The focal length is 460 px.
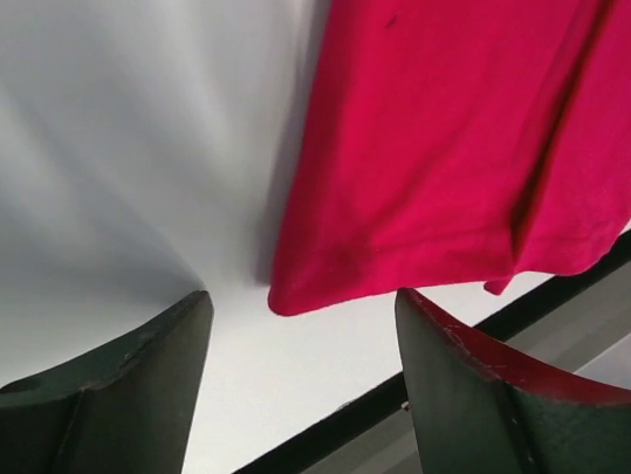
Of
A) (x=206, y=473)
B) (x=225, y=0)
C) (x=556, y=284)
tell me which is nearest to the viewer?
(x=225, y=0)

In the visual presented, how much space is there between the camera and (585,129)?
7.61 inches

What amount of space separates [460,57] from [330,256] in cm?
7.6

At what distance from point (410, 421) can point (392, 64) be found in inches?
8.65

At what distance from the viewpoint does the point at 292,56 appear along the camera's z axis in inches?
4.66

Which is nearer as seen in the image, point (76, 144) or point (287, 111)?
point (76, 144)

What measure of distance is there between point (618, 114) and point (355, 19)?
5.79 inches

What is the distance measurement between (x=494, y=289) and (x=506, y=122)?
91mm

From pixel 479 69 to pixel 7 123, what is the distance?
0.133 m

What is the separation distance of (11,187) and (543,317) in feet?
0.969

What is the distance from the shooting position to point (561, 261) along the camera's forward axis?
0.240 metres

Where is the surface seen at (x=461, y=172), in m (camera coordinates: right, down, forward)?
(0.055, -0.025, 0.175)

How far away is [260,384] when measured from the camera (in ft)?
0.632

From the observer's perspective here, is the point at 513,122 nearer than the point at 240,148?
No

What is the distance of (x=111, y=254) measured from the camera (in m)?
0.124

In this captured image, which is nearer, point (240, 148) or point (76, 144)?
point (76, 144)

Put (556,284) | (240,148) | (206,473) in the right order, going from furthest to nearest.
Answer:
(556,284), (206,473), (240,148)

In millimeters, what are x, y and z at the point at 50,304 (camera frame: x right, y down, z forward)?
(-73, 19, 124)

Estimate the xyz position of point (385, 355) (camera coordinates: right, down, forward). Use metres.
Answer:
(0.035, 0.058, 0.229)

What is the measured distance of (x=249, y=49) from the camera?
113 millimetres

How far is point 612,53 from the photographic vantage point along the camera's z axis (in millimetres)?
176

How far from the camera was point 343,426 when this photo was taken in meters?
0.252

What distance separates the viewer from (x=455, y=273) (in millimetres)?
202
